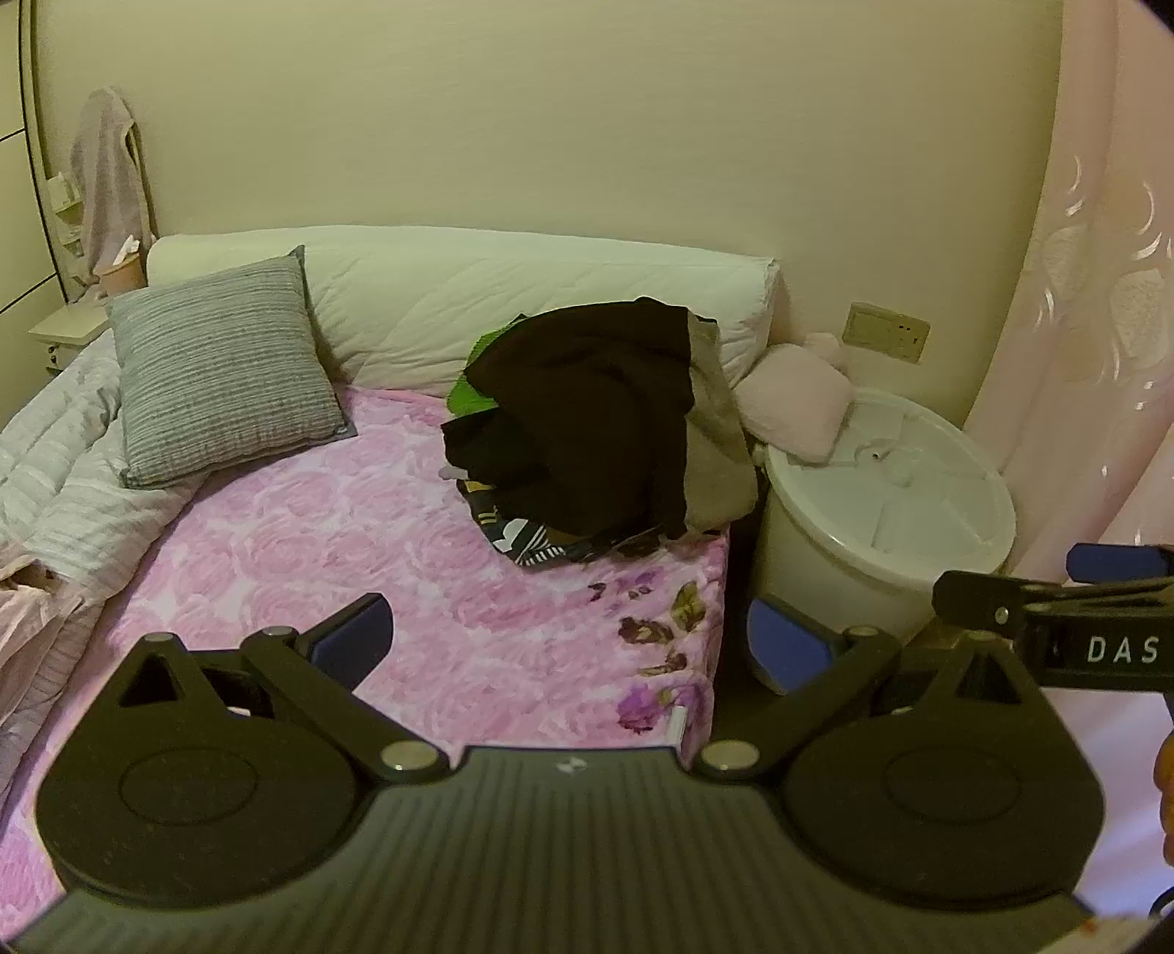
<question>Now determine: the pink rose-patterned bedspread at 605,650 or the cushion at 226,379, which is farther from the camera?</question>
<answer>the cushion</answer>
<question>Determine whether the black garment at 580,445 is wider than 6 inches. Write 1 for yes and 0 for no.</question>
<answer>1</answer>
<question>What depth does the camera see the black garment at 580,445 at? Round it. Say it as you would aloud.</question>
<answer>twenty-five inches</answer>
